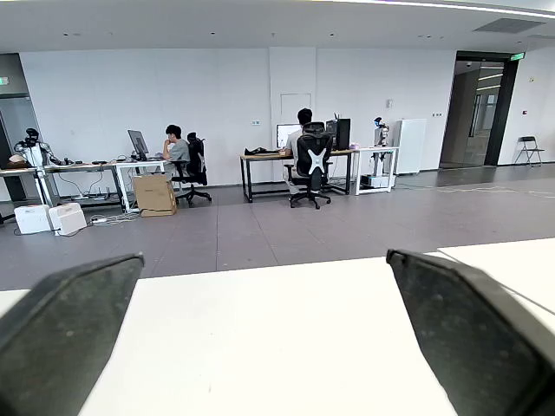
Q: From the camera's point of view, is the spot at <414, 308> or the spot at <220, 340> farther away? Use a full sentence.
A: Comparing how far the spot at <220, 340> and the spot at <414, 308> are from the camera, the farther is the spot at <220, 340>.
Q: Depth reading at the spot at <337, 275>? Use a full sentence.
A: Measured from the camera, the spot at <337, 275> is 14.9 inches away.
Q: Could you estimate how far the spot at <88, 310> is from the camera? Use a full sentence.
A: Measured from the camera, the spot at <88, 310> is 2.7 inches away.
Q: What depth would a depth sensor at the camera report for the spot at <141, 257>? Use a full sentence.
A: Along the camera's viewing axis, the spot at <141, 257> is 3.8 inches out.
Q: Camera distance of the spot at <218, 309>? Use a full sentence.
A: The z-distance from the camera to the spot at <218, 309> is 12.7 inches.
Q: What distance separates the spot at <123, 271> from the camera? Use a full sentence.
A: From where the picture was taken, the spot at <123, 271> is about 3.3 inches away.
